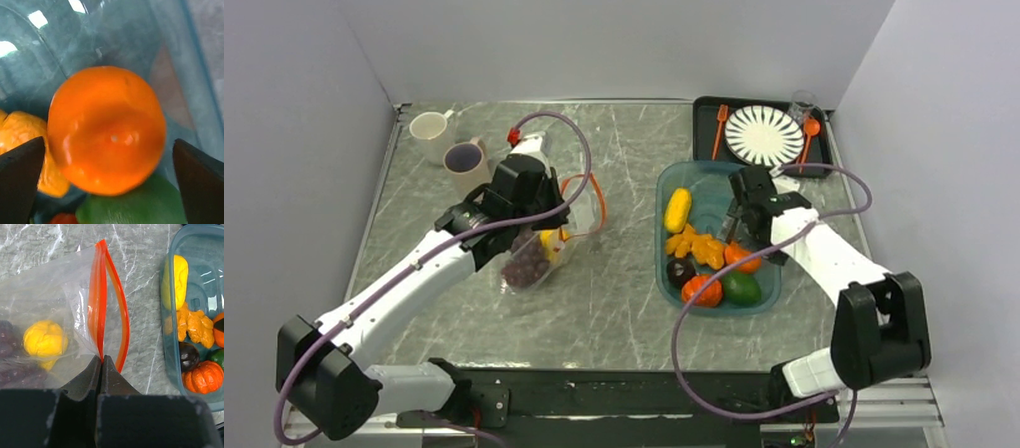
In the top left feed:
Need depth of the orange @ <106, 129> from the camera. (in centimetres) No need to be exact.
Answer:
13 cm or so.
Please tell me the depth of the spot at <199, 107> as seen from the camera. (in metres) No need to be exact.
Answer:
I'd estimate 0.19 m.
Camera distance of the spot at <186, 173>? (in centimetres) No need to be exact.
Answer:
12 cm, roughly.
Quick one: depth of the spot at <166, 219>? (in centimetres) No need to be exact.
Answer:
It's 16 cm away.
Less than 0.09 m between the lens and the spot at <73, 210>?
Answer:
no
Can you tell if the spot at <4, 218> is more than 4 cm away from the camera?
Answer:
yes
